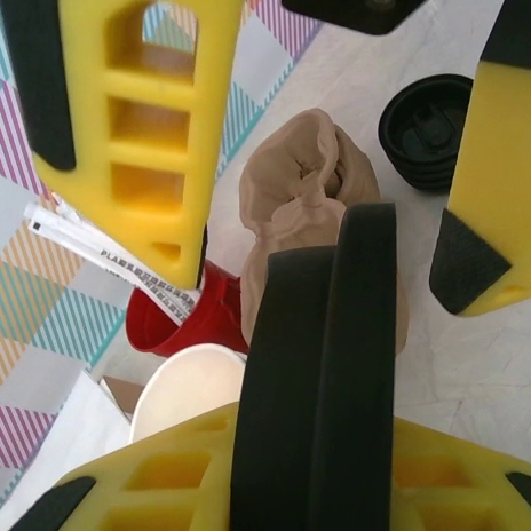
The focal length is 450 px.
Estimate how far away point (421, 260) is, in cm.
38.1
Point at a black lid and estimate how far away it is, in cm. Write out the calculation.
Position in the image: (422, 121)
Edge pixels: (409, 182), (432, 77)
Size in the image = √((432 − 409)² + (182 − 77)²) = 107 px
Real size ≈ 9.0 cm
Depth = focal length × real size ÷ size in the image = 450 × 9.0 ÷ 107 = 37.9 cm
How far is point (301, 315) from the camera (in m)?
0.074
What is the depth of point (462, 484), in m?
0.062
